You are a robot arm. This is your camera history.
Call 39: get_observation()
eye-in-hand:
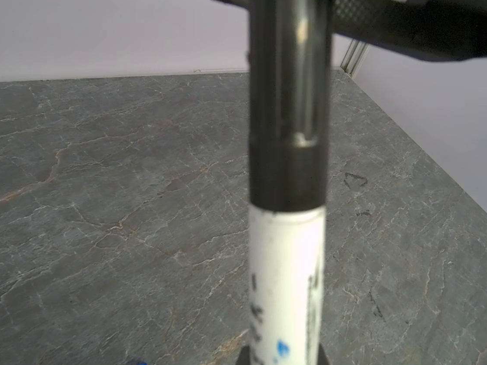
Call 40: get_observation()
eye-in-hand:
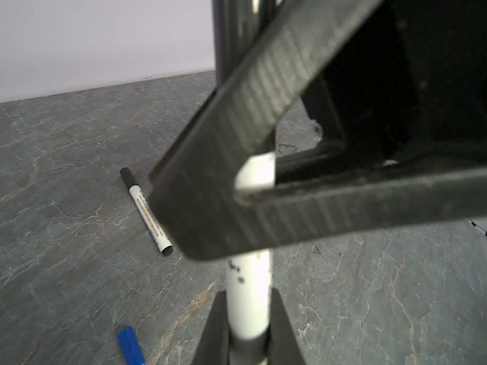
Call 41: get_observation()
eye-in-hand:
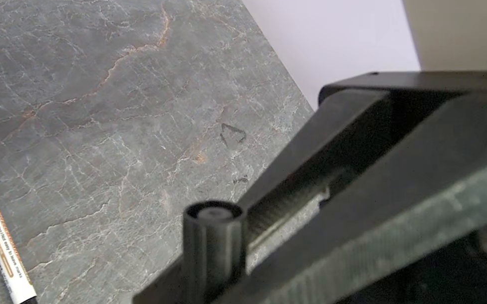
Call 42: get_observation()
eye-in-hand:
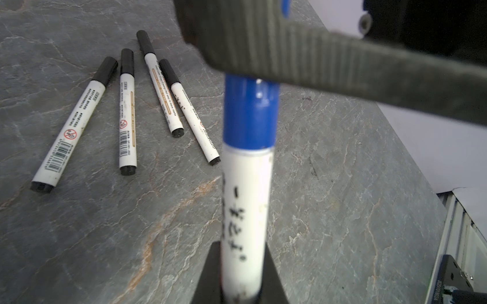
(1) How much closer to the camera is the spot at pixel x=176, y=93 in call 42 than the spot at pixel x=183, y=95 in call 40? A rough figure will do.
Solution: 26 centimetres
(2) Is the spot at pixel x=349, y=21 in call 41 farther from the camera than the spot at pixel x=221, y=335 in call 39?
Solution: yes
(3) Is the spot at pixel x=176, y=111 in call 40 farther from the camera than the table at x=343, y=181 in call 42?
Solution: yes
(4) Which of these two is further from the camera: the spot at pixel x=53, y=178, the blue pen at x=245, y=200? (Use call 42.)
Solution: the spot at pixel x=53, y=178
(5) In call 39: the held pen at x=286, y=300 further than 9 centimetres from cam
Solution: no
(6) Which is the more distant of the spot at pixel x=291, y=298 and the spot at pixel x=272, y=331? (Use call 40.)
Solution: the spot at pixel x=291, y=298
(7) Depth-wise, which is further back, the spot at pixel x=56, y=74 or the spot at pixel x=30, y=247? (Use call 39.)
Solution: the spot at pixel x=56, y=74
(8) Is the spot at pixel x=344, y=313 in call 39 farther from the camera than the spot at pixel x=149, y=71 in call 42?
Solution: yes
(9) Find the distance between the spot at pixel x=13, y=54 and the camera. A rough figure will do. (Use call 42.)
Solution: 17 centimetres
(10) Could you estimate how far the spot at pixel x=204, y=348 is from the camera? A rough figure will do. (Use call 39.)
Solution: 27 centimetres
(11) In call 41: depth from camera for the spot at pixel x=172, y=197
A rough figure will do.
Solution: 34 centimetres
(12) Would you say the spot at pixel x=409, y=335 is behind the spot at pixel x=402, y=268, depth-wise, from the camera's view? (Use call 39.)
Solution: no
